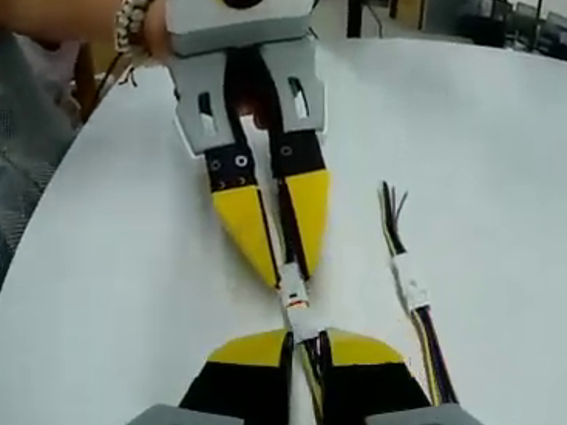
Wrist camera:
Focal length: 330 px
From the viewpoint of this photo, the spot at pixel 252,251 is 14.5 cm away.
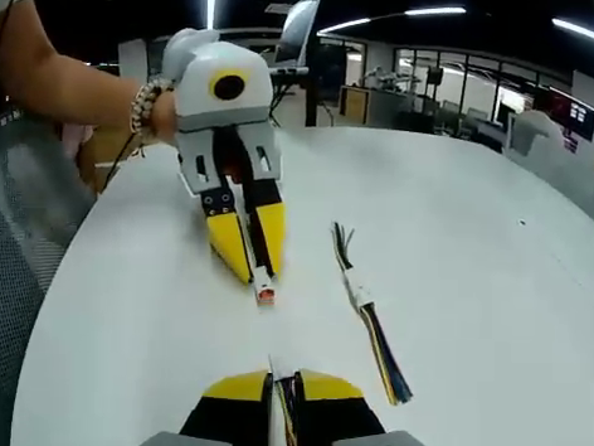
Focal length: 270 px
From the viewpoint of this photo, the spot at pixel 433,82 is 369.3 cm away.
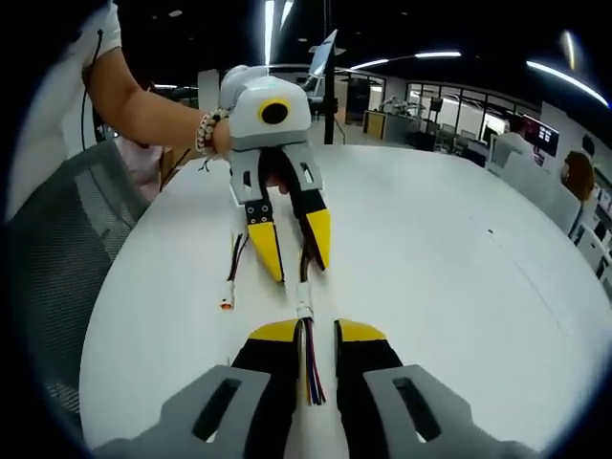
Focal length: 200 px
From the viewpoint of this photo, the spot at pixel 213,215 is 26.1 cm away.
